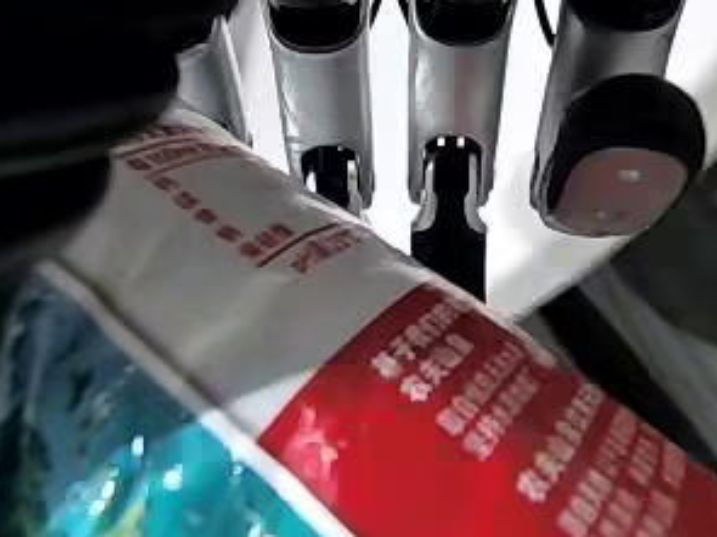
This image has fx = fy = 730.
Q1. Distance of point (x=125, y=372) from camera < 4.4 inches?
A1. yep

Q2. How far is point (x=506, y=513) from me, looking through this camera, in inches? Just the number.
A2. 2.5

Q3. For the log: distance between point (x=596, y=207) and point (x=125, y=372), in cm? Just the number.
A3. 8.0

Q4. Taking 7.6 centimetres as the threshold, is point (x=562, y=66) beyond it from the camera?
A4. yep

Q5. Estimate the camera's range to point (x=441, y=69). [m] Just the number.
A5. 0.129

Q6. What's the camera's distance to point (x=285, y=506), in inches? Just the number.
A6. 2.4

